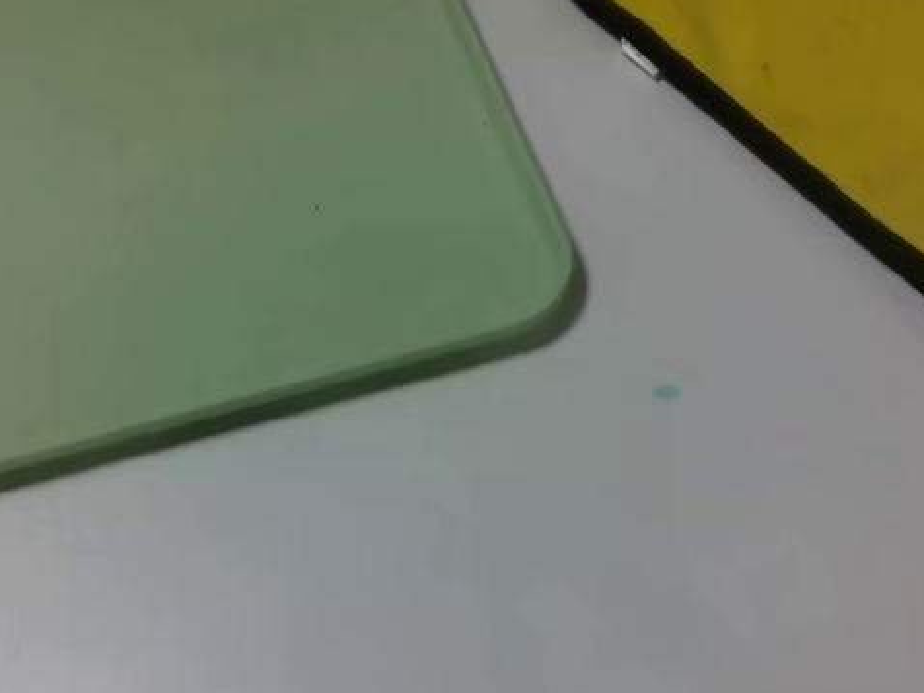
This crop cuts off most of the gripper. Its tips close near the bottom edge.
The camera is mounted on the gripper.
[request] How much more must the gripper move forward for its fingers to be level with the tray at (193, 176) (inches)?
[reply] 14.8
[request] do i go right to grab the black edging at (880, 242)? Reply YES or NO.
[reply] YES.
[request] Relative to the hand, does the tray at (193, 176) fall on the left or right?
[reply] left
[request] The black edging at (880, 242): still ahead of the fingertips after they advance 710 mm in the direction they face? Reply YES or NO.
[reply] NO.
